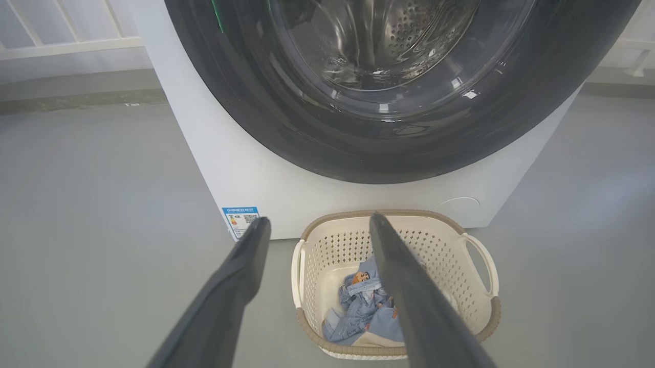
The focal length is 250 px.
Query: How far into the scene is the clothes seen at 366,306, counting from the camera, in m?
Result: approximately 0.399 meters
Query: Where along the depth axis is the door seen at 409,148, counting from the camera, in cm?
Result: approximately 34.7 centimeters
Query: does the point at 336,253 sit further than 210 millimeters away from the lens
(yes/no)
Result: yes
